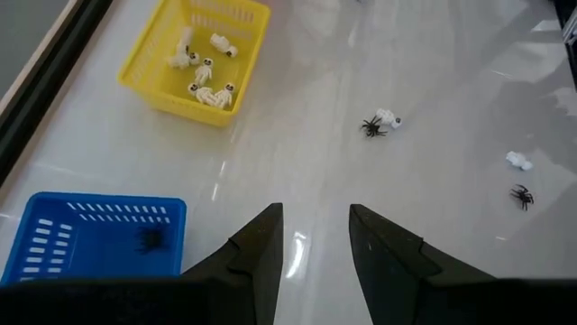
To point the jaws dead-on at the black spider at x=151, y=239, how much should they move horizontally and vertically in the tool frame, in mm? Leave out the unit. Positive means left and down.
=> 141, 103
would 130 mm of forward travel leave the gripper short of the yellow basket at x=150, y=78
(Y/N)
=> Y
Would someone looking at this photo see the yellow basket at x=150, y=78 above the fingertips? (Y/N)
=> Y
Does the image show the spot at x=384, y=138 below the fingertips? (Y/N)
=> N
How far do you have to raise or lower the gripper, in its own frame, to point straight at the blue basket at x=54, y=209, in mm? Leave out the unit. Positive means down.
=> 56
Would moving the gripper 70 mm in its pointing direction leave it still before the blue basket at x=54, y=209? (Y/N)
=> Y
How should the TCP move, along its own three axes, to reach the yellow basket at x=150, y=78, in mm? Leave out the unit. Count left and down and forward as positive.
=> 162, -36, 225
